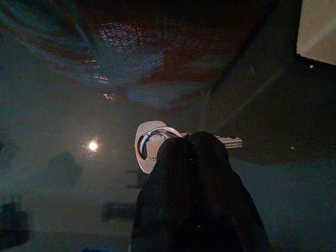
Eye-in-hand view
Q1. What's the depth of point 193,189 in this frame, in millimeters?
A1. Relative to the camera, point 193,189 sits at a depth of 67 millimeters.

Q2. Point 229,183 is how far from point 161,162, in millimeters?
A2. Between point 161,162 and point 229,183, the distance is 24 millimeters.

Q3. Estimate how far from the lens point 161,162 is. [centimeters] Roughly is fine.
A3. Point 161,162 appears at a camera distance of 8 centimeters.

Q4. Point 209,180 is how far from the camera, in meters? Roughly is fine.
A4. Point 209,180 has a depth from the camera of 0.06 meters.

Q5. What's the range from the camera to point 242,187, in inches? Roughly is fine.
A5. Measured from the camera, point 242,187 is 3 inches away.

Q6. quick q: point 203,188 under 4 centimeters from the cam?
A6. nope

